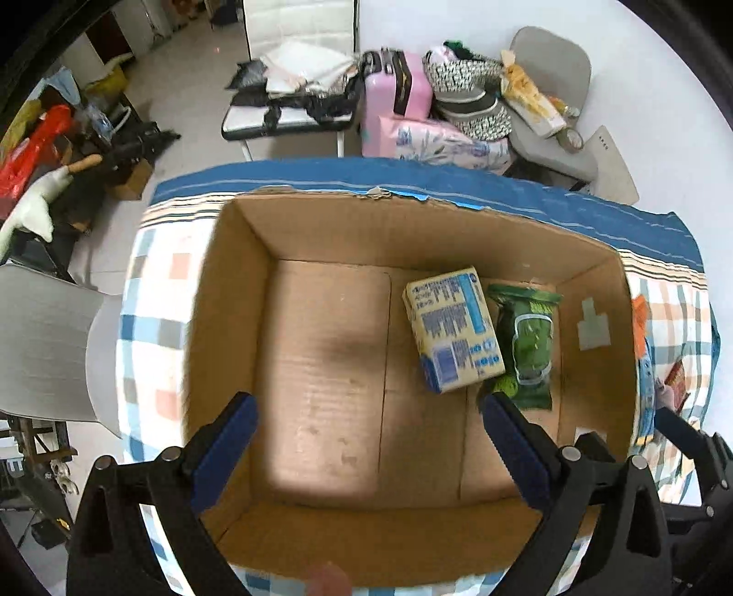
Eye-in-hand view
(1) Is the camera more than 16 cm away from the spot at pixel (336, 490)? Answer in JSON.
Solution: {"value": true}
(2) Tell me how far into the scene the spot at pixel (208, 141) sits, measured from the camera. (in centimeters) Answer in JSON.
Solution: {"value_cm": 116.0}
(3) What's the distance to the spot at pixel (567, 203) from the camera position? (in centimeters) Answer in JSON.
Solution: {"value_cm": 31.7}
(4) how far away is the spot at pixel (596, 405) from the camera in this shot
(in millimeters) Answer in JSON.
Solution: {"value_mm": 198}
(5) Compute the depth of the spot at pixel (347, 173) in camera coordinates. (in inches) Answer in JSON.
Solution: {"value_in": 11.7}
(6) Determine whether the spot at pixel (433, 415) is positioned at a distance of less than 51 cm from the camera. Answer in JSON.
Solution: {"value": true}
